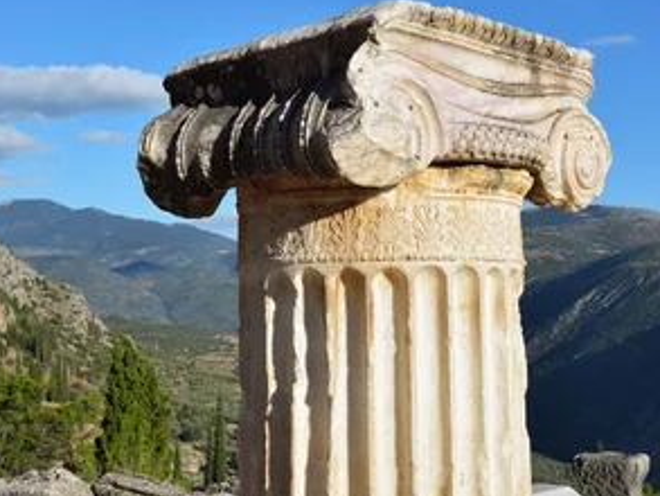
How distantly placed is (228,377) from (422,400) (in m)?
69.8

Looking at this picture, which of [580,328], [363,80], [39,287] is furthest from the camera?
[580,328]

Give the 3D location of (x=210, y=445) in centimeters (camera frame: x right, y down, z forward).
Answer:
(-323, 533, 2761)

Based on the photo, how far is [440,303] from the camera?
2706 millimetres

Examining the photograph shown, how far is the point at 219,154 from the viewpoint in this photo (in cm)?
281

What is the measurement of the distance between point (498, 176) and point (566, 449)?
66092mm

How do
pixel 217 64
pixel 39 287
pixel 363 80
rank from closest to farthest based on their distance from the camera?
pixel 363 80, pixel 217 64, pixel 39 287

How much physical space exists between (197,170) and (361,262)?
565mm

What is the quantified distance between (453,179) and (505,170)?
20 centimetres

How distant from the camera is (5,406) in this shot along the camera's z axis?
70.0ft

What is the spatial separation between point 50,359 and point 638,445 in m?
34.5

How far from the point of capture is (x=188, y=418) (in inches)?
1832

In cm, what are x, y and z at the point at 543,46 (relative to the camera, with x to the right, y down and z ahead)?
(60, -57, 294)

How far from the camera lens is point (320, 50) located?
2.65 m

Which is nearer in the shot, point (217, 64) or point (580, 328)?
point (217, 64)

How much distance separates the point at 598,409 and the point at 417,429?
6896cm

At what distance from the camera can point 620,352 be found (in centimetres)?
7325

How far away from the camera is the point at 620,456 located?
973 centimetres

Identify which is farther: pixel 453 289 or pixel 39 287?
pixel 39 287

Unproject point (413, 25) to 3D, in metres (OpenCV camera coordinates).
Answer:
(0.21, -0.55, 2.58)

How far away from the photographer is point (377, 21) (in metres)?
2.48

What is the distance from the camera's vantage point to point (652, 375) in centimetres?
6931
